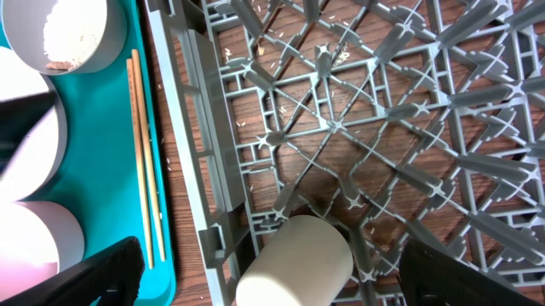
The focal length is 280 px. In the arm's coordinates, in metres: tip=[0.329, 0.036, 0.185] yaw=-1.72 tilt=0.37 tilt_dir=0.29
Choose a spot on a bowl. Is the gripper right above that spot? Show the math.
Bowl: pixel (32, 21)
Spot straight below the gripper: (301, 172)
Gap right in the image: about -0.285 m
Gap up in the image: about 0.154 m
Image right, in the arm's axes = (cos(yaw), sin(yaw)) = (cos(-1.72), sin(-1.72)) = (-0.149, -0.989)
Image up, in the arm's axes = (-sin(yaw), cos(yaw)) = (0.989, -0.149)
Move = gap right * image right + gap up * image up = -0.285 * (-0.149, -0.989) + 0.154 * (0.989, -0.149) = (0.195, 0.259) m
Target = tip + move = (0.329, 0.036) + (0.195, 0.259) = (0.524, 0.295) m
Distance to move = sqrt(0.195^2 + 0.259^2) = 0.324 m
Lined up (within 0.02 m)? 0.324 >= 0.02, so no
